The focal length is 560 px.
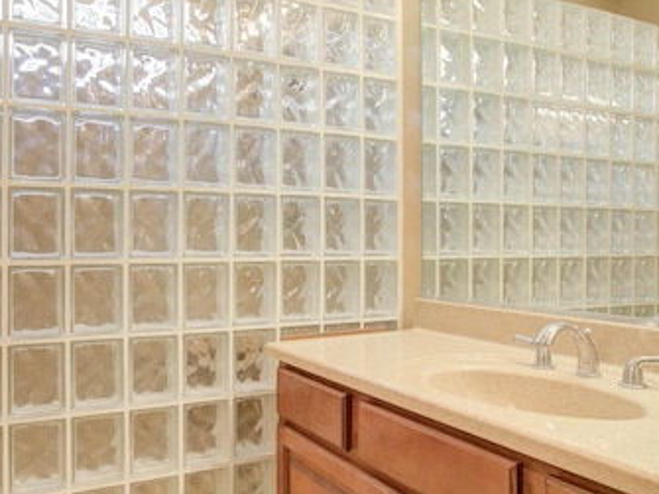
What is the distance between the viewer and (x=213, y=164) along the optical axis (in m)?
1.56

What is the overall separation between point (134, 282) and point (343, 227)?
0.69 meters

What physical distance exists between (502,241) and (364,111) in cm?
58

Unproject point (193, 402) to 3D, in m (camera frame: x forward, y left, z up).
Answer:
(1.53, 0.39, -0.44)

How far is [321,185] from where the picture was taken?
1730mm

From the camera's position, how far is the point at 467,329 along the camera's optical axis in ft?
5.76

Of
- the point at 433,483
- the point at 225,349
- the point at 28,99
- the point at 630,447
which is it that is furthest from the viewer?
the point at 225,349

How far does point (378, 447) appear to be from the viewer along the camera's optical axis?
1.18 metres

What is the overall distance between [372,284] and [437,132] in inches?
20.6

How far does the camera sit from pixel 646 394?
1.16 metres

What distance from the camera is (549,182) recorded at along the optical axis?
67.8 inches

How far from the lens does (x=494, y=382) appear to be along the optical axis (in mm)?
1389

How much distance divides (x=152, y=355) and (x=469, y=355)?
2.72 feet

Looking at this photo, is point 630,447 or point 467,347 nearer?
point 630,447

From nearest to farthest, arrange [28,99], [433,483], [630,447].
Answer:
[630,447] → [433,483] → [28,99]

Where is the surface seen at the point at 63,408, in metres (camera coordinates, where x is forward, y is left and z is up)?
(1.33, 0.68, -0.41)

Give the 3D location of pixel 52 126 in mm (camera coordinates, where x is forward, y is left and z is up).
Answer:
(1313, 700, 304)

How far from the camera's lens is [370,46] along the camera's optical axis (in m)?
1.86

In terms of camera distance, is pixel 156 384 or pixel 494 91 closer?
pixel 156 384

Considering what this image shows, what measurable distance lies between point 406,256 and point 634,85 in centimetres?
76

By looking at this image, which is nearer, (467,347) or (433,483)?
(433,483)

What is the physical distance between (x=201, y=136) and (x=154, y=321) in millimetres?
534

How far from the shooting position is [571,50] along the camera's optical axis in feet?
5.33
